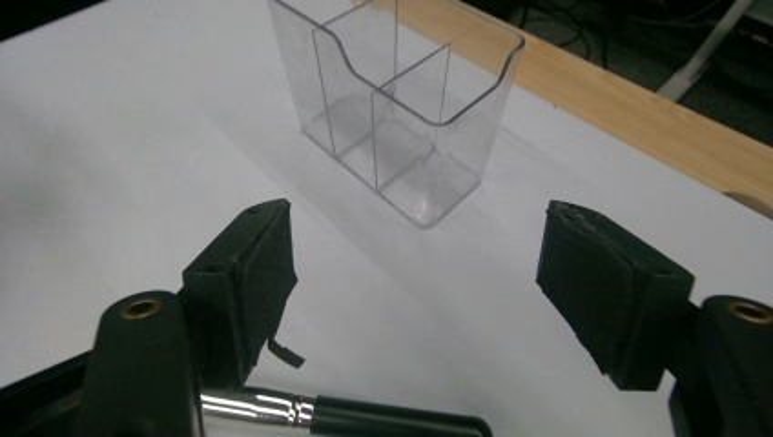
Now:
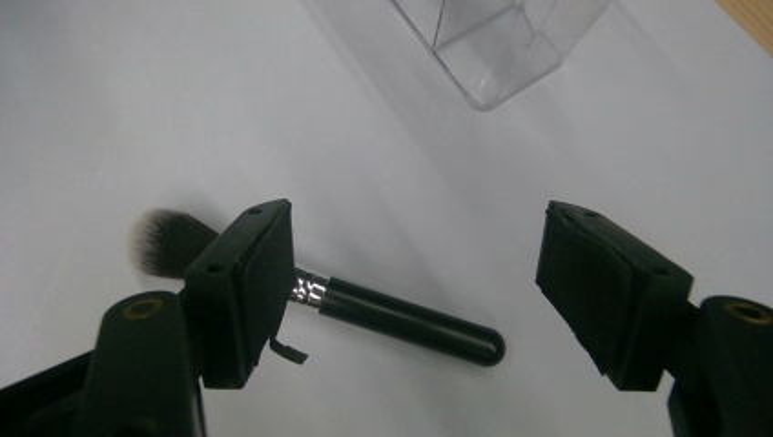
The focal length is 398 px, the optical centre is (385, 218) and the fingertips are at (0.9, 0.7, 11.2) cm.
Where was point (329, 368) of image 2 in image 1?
out of view
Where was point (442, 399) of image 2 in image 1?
out of view
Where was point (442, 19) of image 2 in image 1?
[377, 165]
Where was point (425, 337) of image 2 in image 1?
[413, 436]
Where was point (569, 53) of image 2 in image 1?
[484, 173]
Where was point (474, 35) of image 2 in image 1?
[407, 174]
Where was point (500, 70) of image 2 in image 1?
[429, 194]
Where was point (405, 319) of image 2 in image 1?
[392, 422]
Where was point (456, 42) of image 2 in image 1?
[394, 182]
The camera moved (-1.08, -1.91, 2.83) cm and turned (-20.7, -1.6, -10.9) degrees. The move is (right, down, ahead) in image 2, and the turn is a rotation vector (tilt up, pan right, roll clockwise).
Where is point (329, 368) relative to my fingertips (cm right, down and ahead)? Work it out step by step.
Same point in image 1: out of view, so can't triangulate
Depth ≈ 17.2 cm
Right of the camera = (x - centre x) · depth / focal length = (329 - 385) · 17.2 / 398 = -2.4 cm
Down from the camera = (y - centre y) · depth / focal length = (368 - 218) · 17.2 / 398 = 6.5 cm
Offset = (right, down, depth) - fingertips = (-2.4, 6.5, 17.2) - (0.9, 0.7, 11.2) = (-3.3, 5.8, 6.0) cm
Between the fingers? no
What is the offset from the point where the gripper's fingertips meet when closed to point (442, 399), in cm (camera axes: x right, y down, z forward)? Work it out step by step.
Same point in image 1: out of view, so can't triangulate
Depth ≈ 17.2 cm
Right of the camera = (x - centre x) · depth / focal length = (442 - 385) · 17.2 / 398 = 2.5 cm
Down from the camera = (y - centre y) · depth / focal length = (399 - 218) · 17.2 / 398 = 7.8 cm
Offset = (right, down, depth) - fingertips = (2.5, 7.8, 17.2) - (0.9, 0.7, 11.2) = (1.6, 7.1, 6.0) cm
Between the fingers? no
